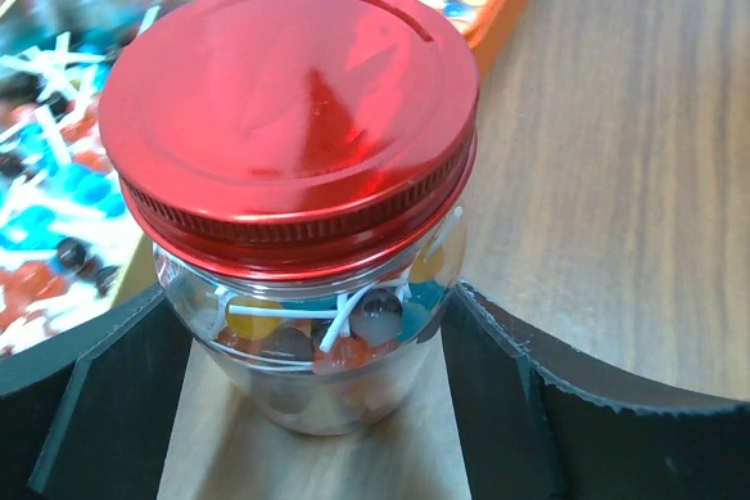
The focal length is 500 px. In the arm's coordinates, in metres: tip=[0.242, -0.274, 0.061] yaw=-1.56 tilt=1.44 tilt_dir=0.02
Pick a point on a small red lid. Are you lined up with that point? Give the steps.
Small red lid: at (285, 122)
Going straight down, the gripper lands at: (319, 285)
Offset right in the image ≈ 0.006 m, ignoring height (the point only appears left of the landing spot because of the viewpoint)
Offset up in the image ≈ -0.012 m, ignoring height (the point only appears above the landing spot because of the viewpoint)
Image right, in the arm's axes = (cos(yaw), sin(yaw)) = (cos(-1.56), sin(-1.56)) = (0.011, -1.000)
Image up, in the arm's axes = (-sin(yaw), cos(yaw)) = (1.000, 0.011)
Move = offset right × image right + offset up × image up = 0.006 × (0.011, -1.000) + (-0.012) × (1.000, 0.011) = (-0.012, -0.006) m
Goal = tip + move = (0.242, -0.274) + (-0.012, -0.006) = (0.230, -0.280) m
Length of the move = √((-0.012)² + (-0.006)²) = 0.013 m
Lined up (within 0.02 m)? 0.013 < 0.02, so yes
